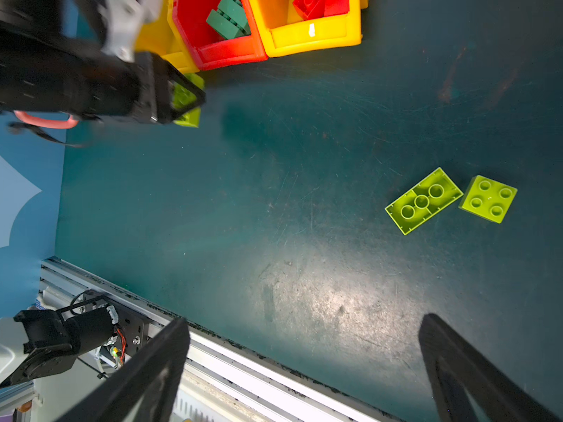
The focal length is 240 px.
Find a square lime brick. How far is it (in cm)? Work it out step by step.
Position in the image: (488, 198)
Edges: (481, 216), (495, 181)
Span in pixels = √((495 - 481)² + (216 - 181)²) = 38 px
Real span ≈ 3.2 cm
Depth = focal length × real span / span in pixels = 240 × 3.2 / 38 = 20.2 cm
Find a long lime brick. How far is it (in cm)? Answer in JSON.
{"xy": [424, 200], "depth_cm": 24.2}
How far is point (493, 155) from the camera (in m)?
0.232
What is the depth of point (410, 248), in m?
0.259
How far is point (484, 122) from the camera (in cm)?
23.6
